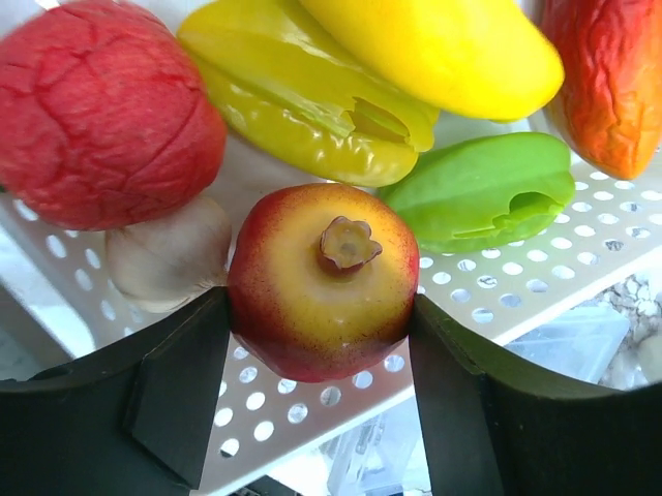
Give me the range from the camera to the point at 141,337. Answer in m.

About 0.096 m from the camera.

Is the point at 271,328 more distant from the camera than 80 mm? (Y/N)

Y.

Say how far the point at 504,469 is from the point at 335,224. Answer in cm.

Straight line: 7.3 cm.

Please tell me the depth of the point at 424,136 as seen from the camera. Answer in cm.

14.7 cm or so.

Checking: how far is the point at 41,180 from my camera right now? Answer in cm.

The depth is 10.1 cm.

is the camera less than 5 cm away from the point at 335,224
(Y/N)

N.

